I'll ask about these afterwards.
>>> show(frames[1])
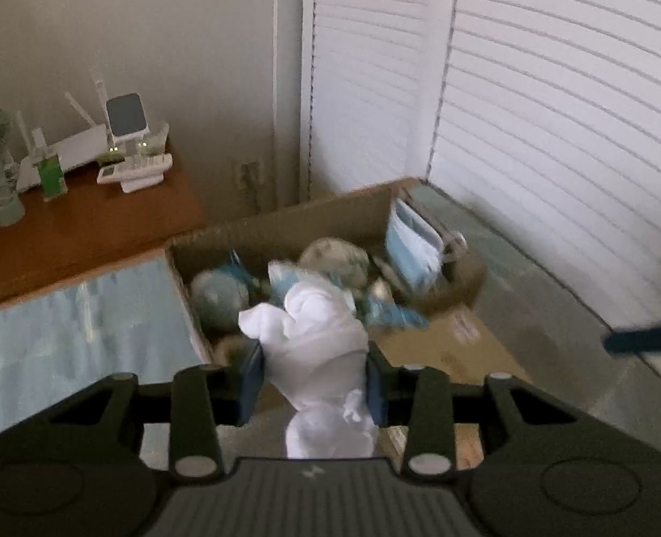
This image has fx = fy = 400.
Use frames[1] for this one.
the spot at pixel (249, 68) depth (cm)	82
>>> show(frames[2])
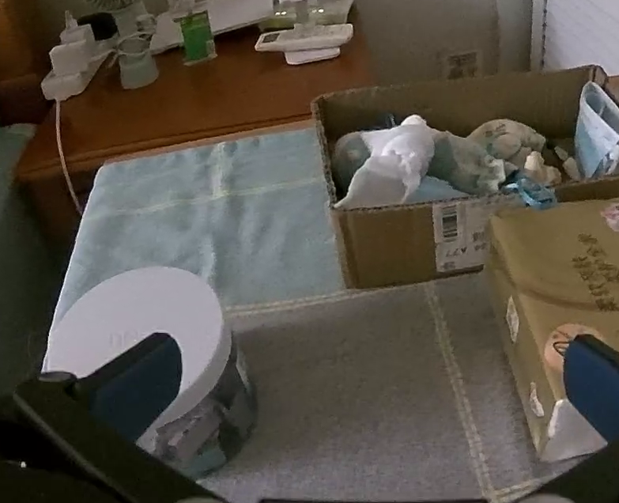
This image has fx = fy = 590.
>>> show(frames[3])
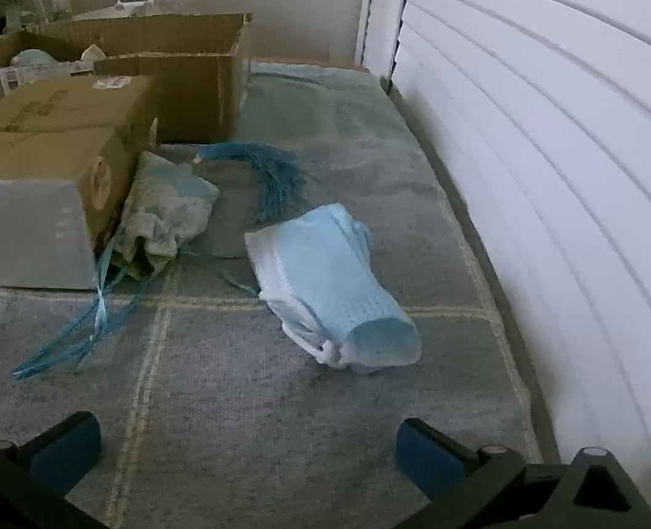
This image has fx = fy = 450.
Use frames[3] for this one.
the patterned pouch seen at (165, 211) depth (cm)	20
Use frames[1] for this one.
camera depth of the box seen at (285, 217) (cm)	34
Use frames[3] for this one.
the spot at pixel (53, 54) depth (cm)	35
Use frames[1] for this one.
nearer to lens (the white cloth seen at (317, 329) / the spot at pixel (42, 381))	white cloth seen at (317, 329)
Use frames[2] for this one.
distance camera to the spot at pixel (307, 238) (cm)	42
